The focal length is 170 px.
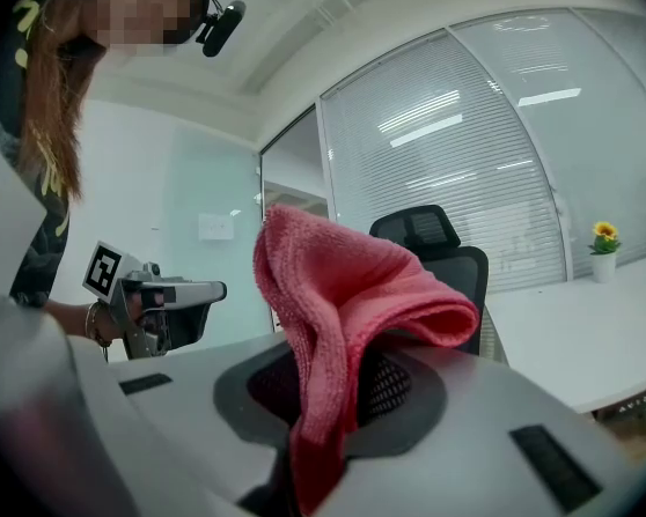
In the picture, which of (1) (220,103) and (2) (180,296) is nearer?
(2) (180,296)

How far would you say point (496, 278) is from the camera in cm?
51.8

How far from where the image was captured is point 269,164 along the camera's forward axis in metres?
1.64

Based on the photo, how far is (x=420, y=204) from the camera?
0.71m

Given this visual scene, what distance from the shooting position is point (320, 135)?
1.08m

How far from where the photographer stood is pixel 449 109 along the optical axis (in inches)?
21.45

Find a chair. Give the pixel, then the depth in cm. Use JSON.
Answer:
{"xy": [459, 261], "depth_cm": 55.3}

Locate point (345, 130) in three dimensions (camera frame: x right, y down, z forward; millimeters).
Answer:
(137, -839, 964)

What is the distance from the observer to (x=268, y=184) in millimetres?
1660

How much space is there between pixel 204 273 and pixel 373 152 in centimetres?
144.9

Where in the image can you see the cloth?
(342,320)

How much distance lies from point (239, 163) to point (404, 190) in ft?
5.25

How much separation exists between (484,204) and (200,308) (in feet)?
3.03

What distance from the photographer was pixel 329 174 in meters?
1.05

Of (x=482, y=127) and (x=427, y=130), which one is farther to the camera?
(x=427, y=130)

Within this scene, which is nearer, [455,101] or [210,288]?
[210,288]

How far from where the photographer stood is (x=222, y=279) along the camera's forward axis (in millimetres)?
1333

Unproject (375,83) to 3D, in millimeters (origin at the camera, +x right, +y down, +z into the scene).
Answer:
(322, -1127, 783)

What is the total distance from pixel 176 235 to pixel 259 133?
1.43 metres
